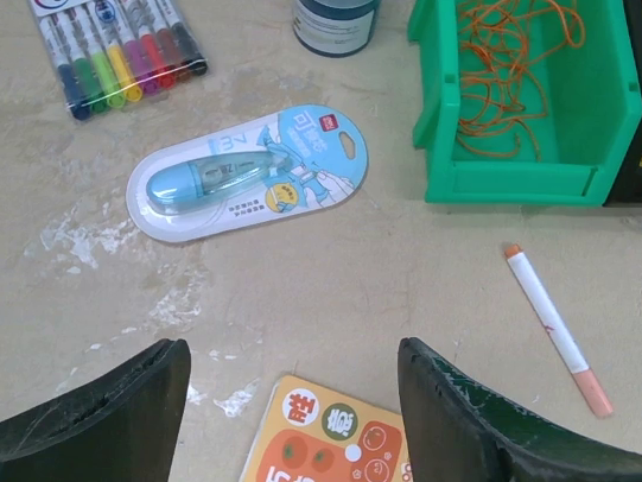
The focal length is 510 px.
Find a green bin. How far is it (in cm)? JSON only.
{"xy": [589, 75], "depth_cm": 33.5}
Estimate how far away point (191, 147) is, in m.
0.356
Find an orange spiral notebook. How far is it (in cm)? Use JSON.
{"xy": [326, 477], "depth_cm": 29.9}
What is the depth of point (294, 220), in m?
0.350
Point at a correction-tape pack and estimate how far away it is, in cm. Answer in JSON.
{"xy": [274, 169], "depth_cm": 34.9}
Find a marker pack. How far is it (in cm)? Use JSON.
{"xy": [116, 36], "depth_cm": 36.5}
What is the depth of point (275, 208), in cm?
34.9
